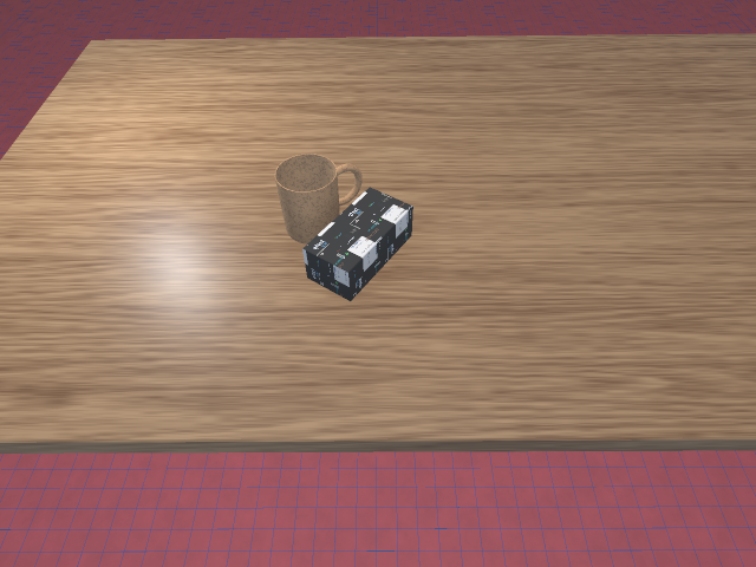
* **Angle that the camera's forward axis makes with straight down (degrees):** 41
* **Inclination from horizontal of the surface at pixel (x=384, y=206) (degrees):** 0
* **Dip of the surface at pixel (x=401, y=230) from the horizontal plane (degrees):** 90
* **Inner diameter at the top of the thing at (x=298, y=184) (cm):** 8
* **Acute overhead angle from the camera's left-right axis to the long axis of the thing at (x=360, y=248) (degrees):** 55
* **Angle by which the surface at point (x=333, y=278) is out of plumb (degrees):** 0
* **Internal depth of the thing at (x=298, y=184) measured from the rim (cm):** 9
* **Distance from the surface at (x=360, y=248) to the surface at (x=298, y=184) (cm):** 16
